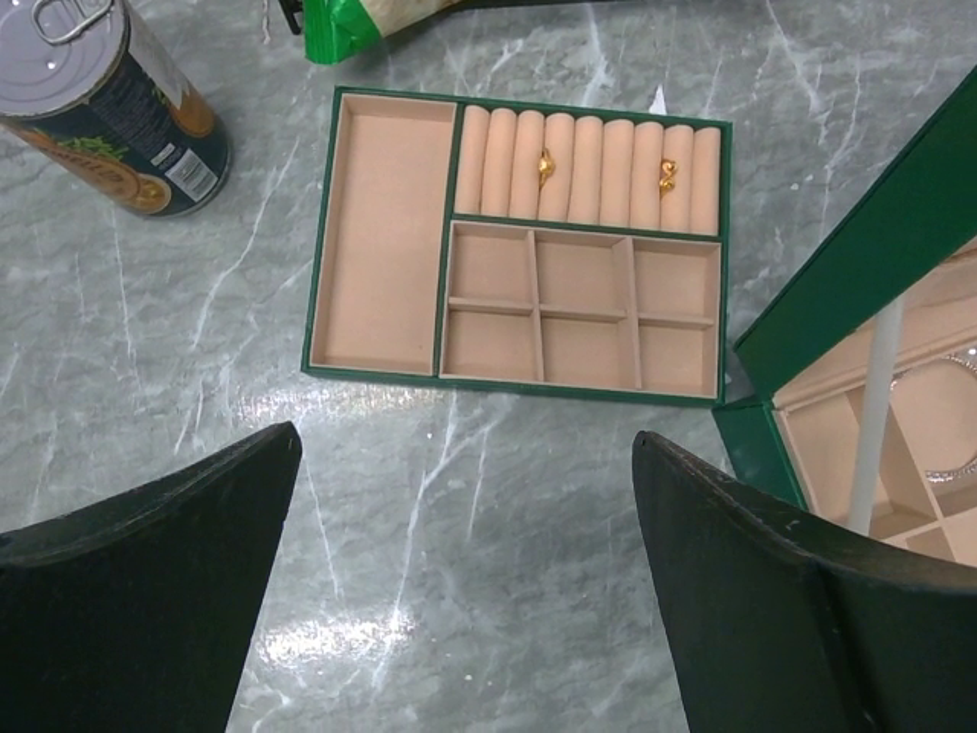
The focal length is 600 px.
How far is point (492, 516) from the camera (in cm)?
31.6
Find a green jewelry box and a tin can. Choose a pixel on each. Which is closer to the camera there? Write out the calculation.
Green jewelry box: at (438, 290), depth ≈ 31.5 cm
Tin can: at (93, 92), depth ≈ 22.8 cm
Compare the depths: 22.8 < 31.5
Closer: tin can
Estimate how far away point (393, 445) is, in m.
0.319
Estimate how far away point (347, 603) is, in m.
0.309
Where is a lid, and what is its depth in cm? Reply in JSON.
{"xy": [913, 217], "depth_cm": 15.8}
